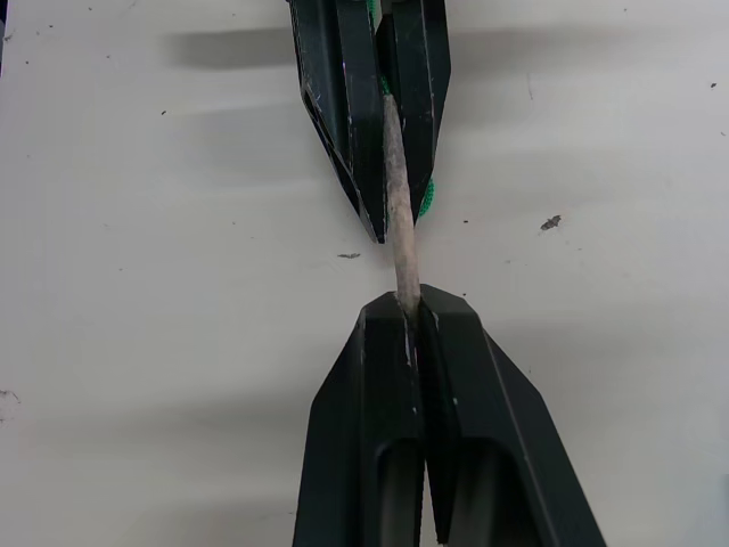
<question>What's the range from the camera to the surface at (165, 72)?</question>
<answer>14.3 cm</answer>
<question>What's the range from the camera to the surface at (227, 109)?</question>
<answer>13.9 cm</answer>
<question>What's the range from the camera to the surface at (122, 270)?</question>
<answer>12.5 cm</answer>
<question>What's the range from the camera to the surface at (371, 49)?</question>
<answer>9.8 cm</answer>
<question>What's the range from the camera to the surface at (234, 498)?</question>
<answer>10.5 cm</answer>
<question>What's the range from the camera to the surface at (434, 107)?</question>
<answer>10.1 cm</answer>
